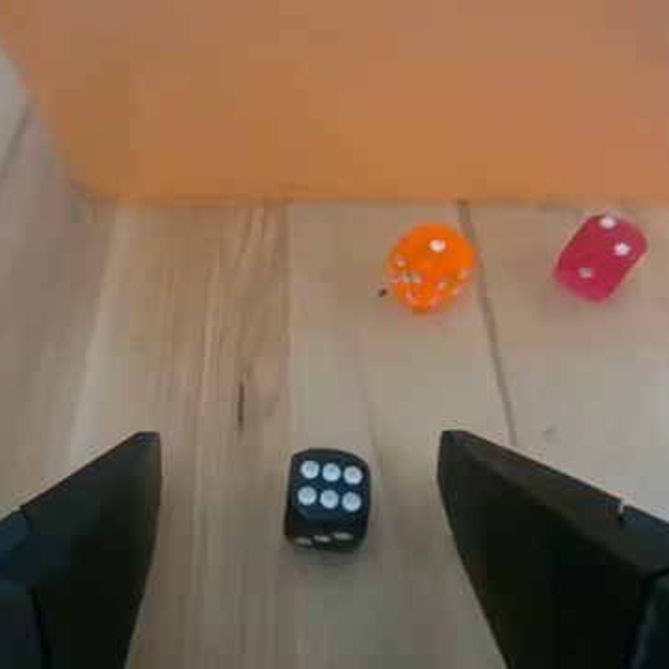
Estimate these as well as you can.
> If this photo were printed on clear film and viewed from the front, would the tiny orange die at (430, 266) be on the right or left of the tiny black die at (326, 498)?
right
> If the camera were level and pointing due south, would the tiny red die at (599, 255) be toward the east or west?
west
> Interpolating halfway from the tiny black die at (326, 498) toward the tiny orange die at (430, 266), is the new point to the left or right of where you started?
right
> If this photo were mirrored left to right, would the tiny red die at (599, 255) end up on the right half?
no
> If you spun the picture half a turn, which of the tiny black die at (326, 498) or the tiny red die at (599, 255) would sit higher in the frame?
the tiny black die
